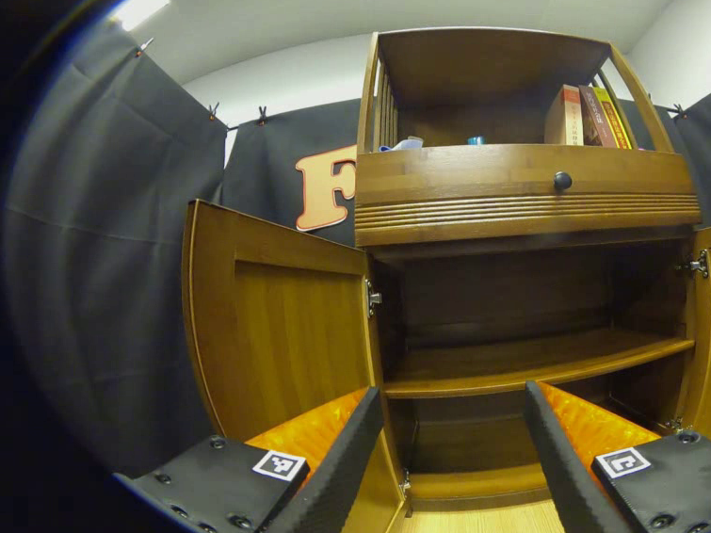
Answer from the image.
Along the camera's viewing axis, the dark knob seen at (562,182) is 31.1 centimetres out.
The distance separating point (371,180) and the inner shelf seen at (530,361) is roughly 44.1 centimetres.
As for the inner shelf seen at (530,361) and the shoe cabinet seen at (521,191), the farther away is the inner shelf.
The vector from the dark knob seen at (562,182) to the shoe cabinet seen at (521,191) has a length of 6.1 centimetres.
